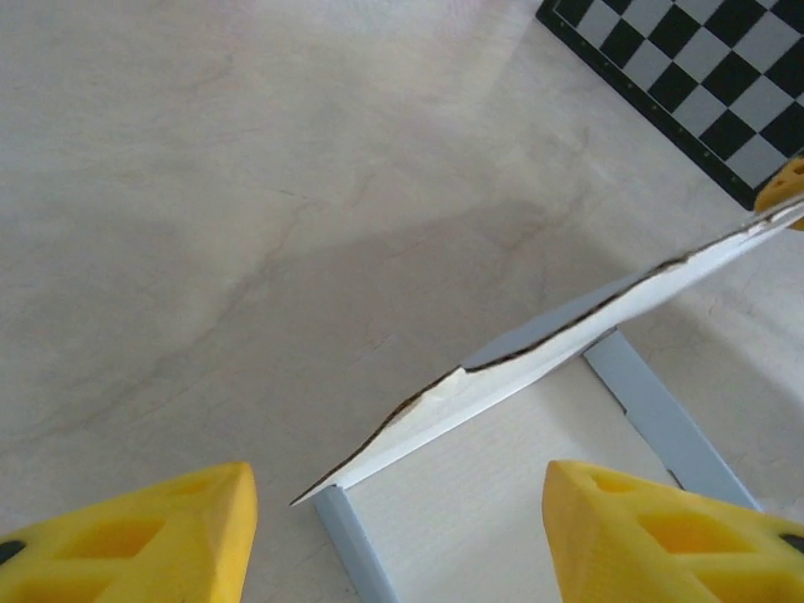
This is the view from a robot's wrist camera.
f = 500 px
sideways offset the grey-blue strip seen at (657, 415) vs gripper 15.9 centimeters right.
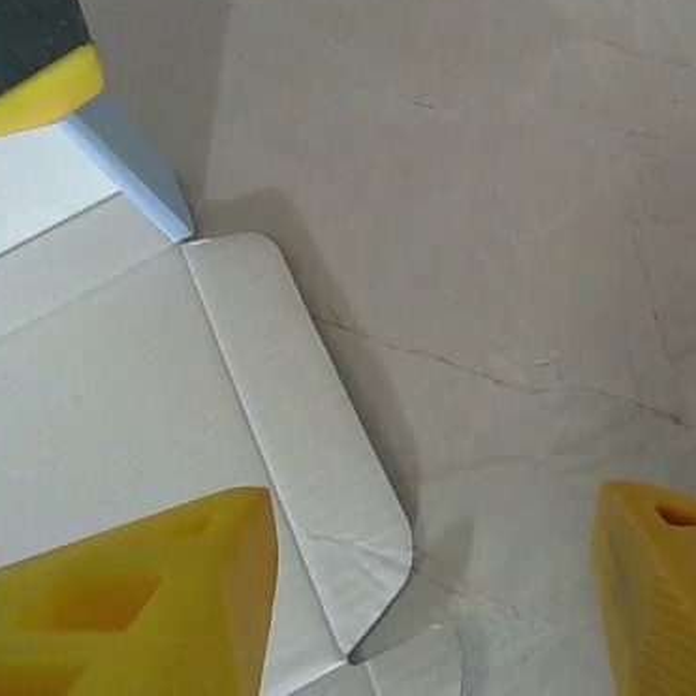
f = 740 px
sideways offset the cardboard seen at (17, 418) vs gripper 12.1 centimeters left.
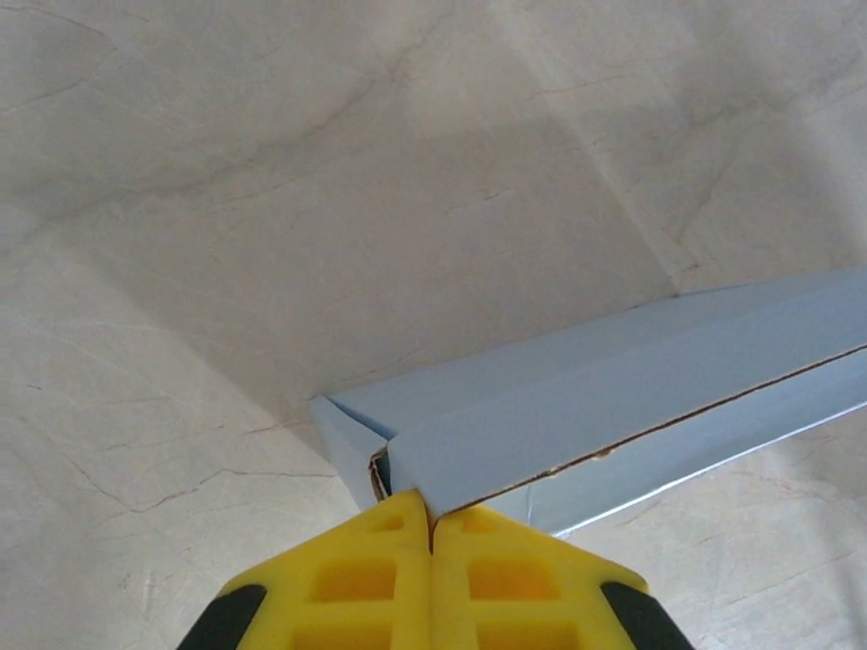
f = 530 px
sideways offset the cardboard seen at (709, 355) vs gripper 6.7 centimeters right.
